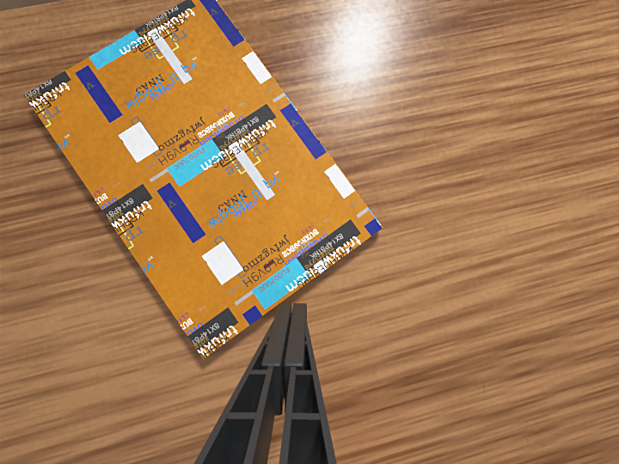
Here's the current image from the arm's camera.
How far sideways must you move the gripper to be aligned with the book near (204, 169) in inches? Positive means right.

-3.0

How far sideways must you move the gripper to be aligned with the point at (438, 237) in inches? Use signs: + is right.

4.6

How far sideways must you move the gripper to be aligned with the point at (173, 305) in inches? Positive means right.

-3.7

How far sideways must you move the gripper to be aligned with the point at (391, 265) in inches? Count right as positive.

3.0

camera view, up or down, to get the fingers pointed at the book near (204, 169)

up

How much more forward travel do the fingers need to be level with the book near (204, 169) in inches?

3.4

